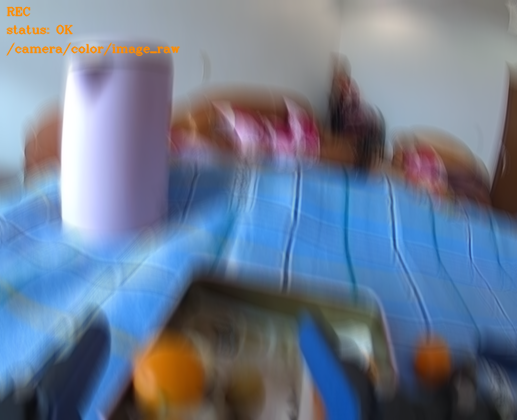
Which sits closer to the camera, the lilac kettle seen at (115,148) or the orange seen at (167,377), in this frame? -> The orange.
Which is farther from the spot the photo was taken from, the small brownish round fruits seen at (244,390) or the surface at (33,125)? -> The surface at (33,125).
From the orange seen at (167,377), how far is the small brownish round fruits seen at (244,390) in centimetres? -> 6.0 cm.
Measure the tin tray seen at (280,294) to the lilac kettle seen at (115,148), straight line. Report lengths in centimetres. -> 21.0 cm.
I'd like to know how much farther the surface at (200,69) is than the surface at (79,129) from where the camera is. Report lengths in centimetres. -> 226.2 cm.
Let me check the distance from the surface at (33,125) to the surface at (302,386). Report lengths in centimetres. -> 216.1 cm.
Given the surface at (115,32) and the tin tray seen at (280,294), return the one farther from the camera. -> The surface at (115,32).
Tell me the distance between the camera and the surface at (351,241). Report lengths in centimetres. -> 39.9 cm.
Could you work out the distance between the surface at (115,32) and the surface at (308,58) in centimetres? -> 256.6 cm.
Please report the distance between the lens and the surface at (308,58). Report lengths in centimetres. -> 365.7 cm.
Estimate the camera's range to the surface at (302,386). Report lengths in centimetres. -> 18.7 cm.
